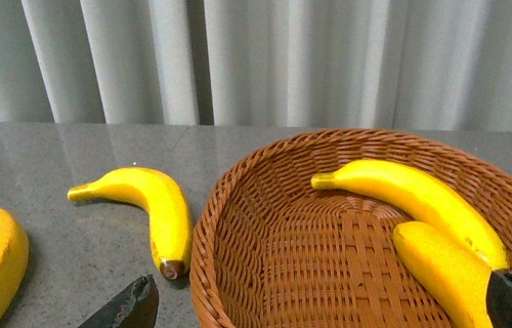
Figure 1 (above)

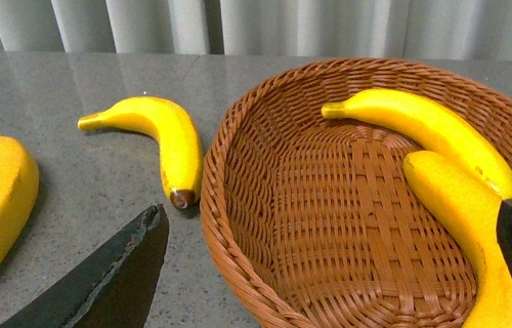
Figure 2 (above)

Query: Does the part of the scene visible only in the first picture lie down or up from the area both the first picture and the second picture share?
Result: up
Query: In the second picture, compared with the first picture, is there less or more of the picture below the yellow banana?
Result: more
